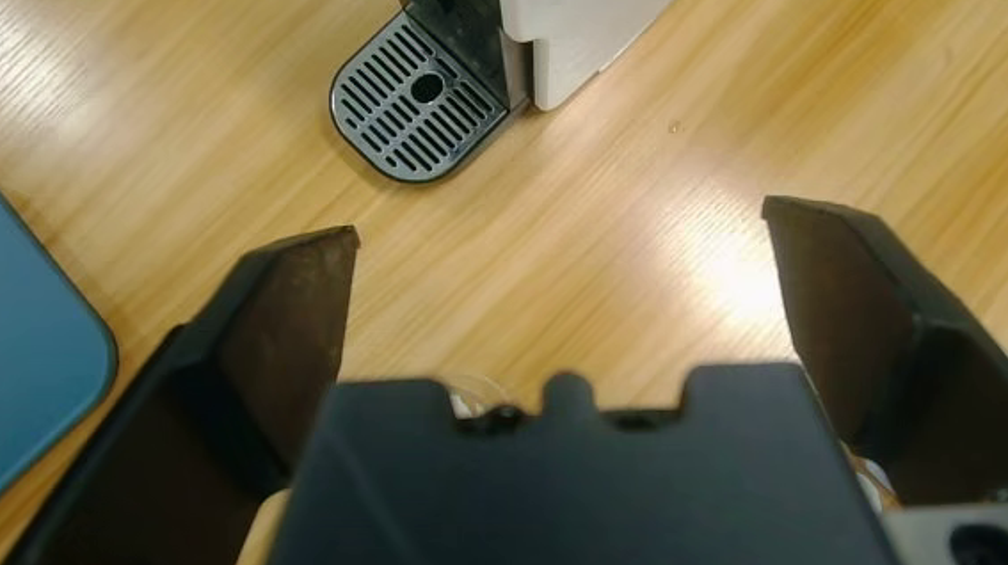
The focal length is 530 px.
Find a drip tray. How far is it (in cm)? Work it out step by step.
Position in the image: (416, 109)
Endpoints: (355, 54), (465, 156)
Span in pixels = √((465 - 355)² + (156 - 54)²) = 150 px
Real span ≈ 8.3 cm
Distance = focal length × real span / span in pixels = 530 × 8.3 / 150 = 29.3 cm
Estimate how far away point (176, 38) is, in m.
0.315
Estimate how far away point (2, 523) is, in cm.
28.5
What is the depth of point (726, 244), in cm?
31.9
